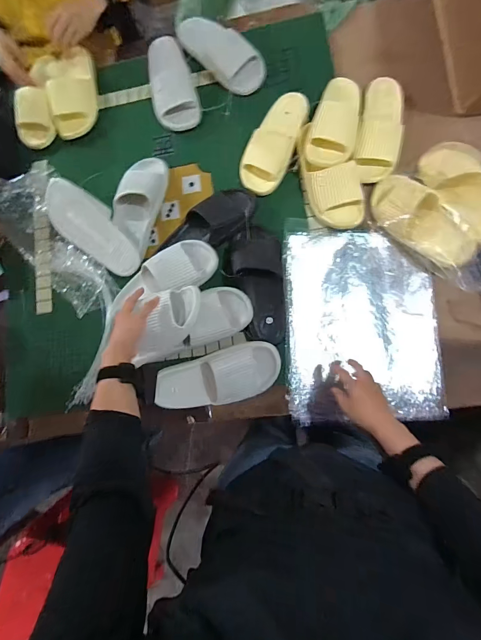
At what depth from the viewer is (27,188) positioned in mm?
764

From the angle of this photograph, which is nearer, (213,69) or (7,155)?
(213,69)

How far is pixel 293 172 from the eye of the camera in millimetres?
699

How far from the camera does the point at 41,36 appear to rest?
0.776 metres

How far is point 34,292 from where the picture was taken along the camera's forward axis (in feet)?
2.475

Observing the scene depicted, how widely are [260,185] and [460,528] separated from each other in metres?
0.665

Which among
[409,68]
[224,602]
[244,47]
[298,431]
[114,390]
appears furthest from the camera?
[409,68]

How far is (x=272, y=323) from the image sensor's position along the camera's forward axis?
0.672m

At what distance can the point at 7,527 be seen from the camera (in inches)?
26.77

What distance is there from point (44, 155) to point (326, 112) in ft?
2.199

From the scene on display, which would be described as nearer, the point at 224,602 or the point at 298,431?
the point at 224,602

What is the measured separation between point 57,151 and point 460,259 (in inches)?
36.75

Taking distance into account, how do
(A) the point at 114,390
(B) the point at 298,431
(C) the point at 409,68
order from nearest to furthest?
1. (A) the point at 114,390
2. (B) the point at 298,431
3. (C) the point at 409,68

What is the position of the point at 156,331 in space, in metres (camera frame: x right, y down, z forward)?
(-0.149, 0.020, 0.570)

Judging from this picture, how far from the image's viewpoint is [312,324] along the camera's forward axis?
26.18 inches

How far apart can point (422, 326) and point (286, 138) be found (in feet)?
1.603

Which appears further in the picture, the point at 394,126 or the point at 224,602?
the point at 394,126

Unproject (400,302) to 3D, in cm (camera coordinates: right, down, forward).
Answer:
(33.2, -3.6, 66.7)

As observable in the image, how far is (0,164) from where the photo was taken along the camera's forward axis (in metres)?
0.853

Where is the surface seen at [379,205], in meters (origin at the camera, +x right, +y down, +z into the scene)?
(0.294, -0.244, 0.683)

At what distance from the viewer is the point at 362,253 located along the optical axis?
68.0 cm

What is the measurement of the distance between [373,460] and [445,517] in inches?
6.63

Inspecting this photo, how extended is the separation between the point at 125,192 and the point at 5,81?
19.34 inches
